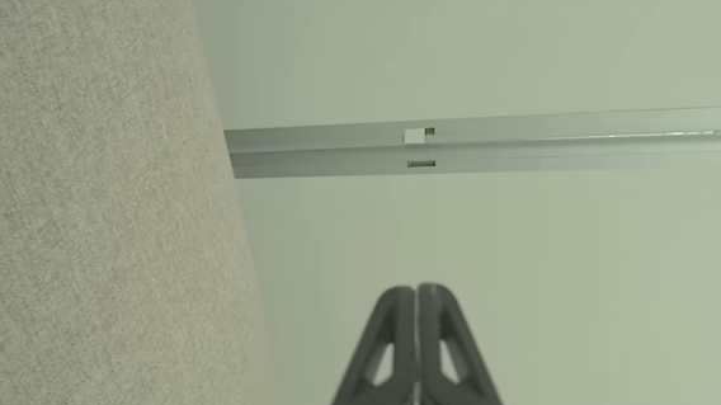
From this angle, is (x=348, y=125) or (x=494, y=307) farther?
(x=494, y=307)

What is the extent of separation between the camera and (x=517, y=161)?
75.6 centimetres

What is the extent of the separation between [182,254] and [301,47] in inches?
17.30

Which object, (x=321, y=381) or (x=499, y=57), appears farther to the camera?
(x=321, y=381)

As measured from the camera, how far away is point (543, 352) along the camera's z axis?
89.0 centimetres

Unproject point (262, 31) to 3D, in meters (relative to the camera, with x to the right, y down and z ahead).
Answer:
(-0.107, -0.191, 0.723)

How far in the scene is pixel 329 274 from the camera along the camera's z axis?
0.869 meters

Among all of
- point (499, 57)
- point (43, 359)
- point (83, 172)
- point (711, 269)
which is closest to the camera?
point (43, 359)

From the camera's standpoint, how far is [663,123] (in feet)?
2.353

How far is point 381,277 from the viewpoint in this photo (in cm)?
85.7

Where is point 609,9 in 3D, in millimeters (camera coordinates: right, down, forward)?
(270, -208, 672)

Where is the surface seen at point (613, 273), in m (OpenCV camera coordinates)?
(0.347, 0.095, 0.820)

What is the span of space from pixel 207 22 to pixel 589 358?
68.8cm

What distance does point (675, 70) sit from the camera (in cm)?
69.3

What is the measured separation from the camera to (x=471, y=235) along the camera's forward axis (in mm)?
819

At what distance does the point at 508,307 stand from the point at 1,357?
0.746 meters

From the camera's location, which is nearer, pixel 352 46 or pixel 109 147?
pixel 109 147

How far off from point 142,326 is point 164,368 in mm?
30

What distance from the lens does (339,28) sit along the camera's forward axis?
28.07 inches

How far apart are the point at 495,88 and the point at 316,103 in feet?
0.689

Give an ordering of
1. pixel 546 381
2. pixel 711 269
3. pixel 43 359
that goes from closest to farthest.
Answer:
pixel 43 359, pixel 711 269, pixel 546 381

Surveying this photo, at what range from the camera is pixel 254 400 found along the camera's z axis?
0.448 metres

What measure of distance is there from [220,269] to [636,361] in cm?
72.0
